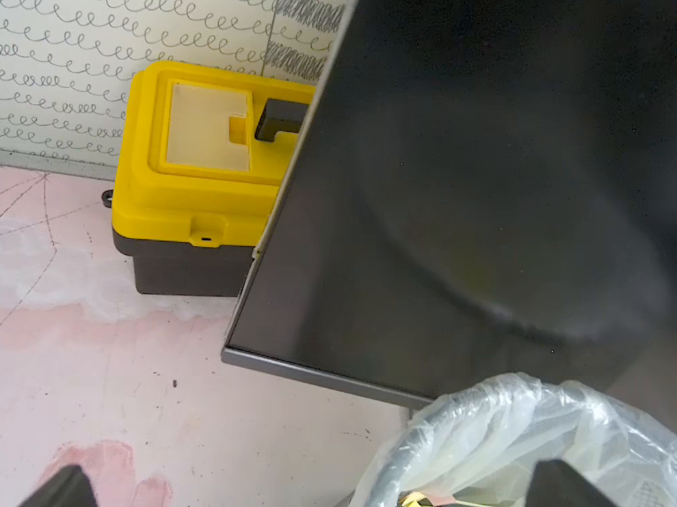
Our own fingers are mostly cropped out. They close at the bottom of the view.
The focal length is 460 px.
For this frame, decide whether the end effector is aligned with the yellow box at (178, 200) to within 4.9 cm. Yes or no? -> No
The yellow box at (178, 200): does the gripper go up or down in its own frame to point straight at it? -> Down
